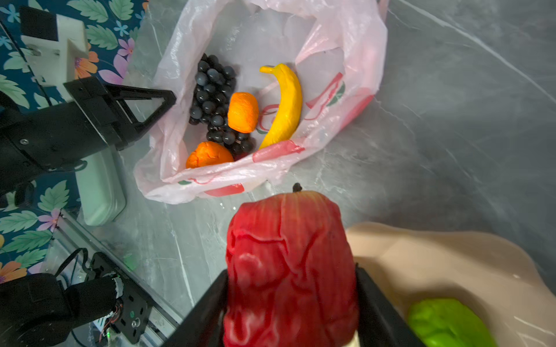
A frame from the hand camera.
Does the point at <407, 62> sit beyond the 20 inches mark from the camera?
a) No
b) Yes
a
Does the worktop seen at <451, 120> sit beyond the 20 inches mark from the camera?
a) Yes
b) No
b
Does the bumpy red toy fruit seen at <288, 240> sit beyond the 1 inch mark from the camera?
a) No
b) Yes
b
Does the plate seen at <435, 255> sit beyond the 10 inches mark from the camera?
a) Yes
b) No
b
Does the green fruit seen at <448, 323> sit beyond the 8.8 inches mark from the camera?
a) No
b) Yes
a
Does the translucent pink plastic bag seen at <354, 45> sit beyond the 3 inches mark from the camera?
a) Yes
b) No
a
